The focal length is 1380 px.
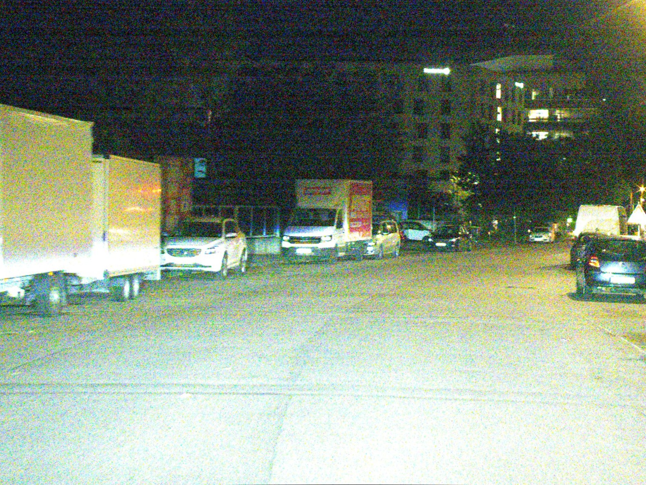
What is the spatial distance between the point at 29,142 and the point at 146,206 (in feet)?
22.7

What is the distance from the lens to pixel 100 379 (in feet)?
44.8

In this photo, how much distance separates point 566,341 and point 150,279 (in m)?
10.8

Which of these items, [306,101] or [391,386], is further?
[306,101]

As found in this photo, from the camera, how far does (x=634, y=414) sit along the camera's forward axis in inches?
470

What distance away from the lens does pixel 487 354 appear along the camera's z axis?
56.1 feet

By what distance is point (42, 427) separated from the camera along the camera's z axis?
10.4m

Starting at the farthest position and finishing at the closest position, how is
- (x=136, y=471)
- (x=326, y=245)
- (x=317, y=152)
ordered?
(x=317, y=152), (x=326, y=245), (x=136, y=471)

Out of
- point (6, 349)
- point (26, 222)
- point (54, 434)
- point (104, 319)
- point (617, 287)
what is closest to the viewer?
point (54, 434)

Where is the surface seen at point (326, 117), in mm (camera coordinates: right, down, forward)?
(160, -5511, 61480)

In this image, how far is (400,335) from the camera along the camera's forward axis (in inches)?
767

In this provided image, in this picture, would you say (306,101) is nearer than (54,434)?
No

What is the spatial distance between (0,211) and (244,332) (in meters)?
3.80

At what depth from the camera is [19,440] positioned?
974 centimetres

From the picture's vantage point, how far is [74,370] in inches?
568

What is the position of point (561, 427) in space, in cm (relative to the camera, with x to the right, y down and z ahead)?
(191, 147, 1107)

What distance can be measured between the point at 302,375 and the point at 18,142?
736 cm

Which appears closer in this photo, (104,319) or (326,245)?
(104,319)

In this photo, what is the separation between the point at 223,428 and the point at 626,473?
3.03 m

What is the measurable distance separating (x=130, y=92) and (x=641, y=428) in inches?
1041

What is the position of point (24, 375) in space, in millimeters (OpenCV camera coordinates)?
(-3013, 1333, 13985)

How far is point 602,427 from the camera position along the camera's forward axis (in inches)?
436

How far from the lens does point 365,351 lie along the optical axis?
55.6 ft
